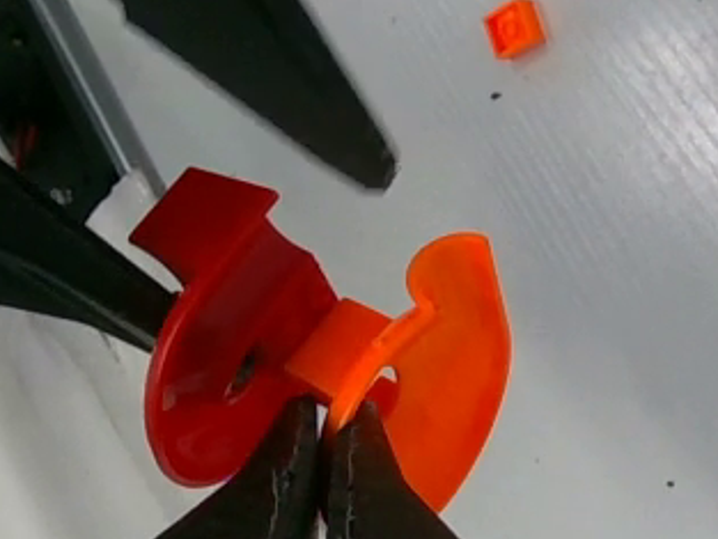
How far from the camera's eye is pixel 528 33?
31.0 cm

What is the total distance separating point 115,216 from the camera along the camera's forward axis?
0.491m

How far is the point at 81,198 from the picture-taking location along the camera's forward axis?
50.1cm

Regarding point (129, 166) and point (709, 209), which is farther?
point (129, 166)

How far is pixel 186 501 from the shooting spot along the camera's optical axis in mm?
513

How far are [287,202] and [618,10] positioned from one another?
17.3cm

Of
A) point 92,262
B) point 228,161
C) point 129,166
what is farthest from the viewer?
point 129,166

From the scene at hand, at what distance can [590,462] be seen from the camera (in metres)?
0.328

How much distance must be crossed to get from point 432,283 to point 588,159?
0.614ft

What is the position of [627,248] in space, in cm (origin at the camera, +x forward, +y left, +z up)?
(30.6, -9.1, 0.7)

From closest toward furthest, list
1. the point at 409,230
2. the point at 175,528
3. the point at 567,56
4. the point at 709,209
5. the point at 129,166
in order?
1. the point at 175,528
2. the point at 709,209
3. the point at 567,56
4. the point at 409,230
5. the point at 129,166

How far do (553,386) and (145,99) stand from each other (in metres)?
0.261

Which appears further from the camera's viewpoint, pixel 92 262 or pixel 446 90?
pixel 446 90

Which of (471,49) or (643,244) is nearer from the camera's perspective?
(643,244)

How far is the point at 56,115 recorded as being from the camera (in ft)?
1.651

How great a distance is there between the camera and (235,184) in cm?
13.3

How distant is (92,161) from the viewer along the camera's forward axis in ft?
1.602

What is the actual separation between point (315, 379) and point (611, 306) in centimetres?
20.3

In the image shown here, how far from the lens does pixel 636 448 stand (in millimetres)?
315

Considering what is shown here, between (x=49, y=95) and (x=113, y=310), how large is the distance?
41.4cm

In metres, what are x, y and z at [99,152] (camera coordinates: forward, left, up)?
(0.487, 0.139, 0.062)

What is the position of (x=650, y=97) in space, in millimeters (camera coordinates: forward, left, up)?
(292, -94, 55)

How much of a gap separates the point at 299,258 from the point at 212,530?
0.182ft
